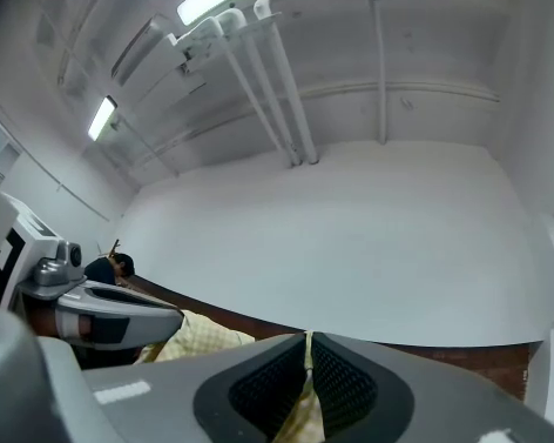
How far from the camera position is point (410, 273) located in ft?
2.452

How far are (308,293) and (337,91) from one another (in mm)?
1572

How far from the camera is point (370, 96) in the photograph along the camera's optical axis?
1.203 metres

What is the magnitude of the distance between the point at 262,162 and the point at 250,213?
0.696m

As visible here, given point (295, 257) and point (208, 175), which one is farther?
point (208, 175)

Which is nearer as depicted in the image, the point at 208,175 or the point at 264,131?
the point at 264,131

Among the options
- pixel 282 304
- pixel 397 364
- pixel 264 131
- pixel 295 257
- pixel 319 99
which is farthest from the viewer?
pixel 264 131

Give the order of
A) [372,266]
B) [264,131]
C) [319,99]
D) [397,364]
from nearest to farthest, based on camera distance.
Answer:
[397,364]
[372,266]
[319,99]
[264,131]

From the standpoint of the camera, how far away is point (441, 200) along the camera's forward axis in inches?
34.70

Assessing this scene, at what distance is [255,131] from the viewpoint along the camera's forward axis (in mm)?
1854

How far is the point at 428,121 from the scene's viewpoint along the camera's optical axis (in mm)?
1105

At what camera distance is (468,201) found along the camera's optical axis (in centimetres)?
78.4

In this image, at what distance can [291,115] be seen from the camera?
1.538m

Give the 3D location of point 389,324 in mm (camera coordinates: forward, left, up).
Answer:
(659, -535, -500)

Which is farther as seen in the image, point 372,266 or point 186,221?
point 186,221

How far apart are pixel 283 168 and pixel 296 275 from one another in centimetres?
108.2

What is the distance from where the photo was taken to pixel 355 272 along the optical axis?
0.891 meters

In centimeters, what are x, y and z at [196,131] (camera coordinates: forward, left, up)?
(207.4, 99.9, 110.6)

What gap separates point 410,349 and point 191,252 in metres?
1.808

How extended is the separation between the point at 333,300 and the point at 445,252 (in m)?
0.710

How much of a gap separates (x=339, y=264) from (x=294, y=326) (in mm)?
436

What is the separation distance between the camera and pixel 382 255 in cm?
87.4

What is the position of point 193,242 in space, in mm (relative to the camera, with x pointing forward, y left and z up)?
(1651, 799, -184)
